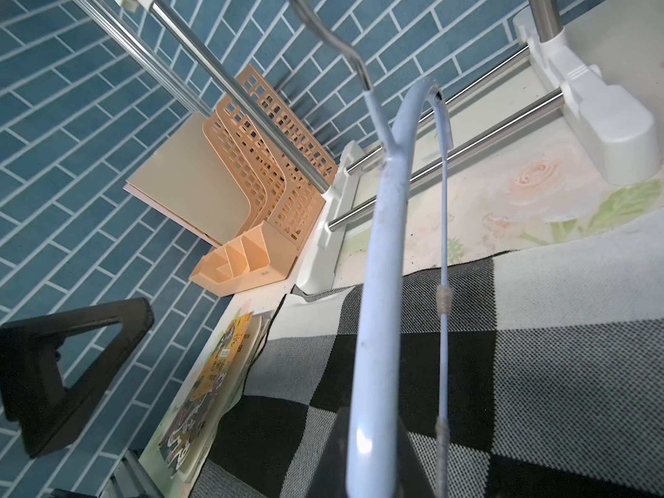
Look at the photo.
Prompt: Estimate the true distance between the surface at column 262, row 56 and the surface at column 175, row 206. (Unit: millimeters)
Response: 374

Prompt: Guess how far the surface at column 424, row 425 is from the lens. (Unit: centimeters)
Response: 18.5

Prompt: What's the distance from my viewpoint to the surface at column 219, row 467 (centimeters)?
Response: 32.1

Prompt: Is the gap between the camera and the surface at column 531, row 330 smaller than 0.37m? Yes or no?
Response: Yes.

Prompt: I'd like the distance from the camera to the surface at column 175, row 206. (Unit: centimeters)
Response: 65.9

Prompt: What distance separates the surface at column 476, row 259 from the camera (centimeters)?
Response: 24.3

